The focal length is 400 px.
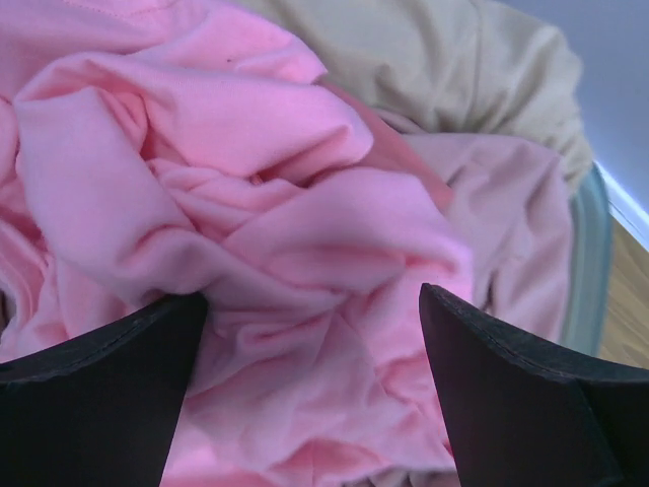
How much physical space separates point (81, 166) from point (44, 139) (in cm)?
1.5

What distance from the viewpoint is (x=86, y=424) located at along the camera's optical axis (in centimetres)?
7.8

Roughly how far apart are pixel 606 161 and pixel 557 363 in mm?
309

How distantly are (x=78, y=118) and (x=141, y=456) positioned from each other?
98 mm

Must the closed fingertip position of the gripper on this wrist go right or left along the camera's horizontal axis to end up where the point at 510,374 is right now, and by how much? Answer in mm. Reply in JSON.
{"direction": "right", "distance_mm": 42}

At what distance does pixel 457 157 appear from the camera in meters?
0.204

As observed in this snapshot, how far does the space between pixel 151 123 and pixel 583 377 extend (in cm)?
13.8

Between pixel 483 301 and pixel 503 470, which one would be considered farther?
pixel 483 301

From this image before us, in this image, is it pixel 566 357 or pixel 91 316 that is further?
pixel 91 316

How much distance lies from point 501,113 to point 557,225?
74 millimetres

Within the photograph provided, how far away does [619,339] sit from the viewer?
31.9 centimetres

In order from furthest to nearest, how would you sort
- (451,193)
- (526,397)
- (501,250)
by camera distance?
(501,250)
(451,193)
(526,397)

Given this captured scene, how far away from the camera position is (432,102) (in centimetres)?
20.5

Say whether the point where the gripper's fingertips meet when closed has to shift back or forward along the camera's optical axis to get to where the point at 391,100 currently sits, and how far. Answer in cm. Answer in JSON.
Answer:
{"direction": "forward", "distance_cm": 5.0}

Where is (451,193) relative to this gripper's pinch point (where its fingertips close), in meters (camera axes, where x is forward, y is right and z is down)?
(0.048, 0.068, -0.044)

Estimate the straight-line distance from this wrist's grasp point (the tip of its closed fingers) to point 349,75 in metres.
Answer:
0.114

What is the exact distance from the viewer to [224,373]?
5.14 inches

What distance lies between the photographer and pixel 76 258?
111 mm

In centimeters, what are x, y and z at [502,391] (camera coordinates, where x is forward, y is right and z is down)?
(8.3, 3.7, 3.0)

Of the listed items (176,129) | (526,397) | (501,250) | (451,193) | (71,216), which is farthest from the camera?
(501,250)

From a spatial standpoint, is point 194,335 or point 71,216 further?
point 194,335

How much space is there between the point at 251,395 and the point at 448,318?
0.072 metres

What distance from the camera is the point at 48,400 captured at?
6.7 cm

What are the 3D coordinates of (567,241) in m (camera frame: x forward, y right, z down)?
(0.229, 0.140, -0.004)

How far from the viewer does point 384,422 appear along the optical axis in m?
0.162

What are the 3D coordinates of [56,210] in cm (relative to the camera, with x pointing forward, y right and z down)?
(11.2, -7.7, -1.1)

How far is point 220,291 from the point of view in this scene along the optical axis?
12.8cm
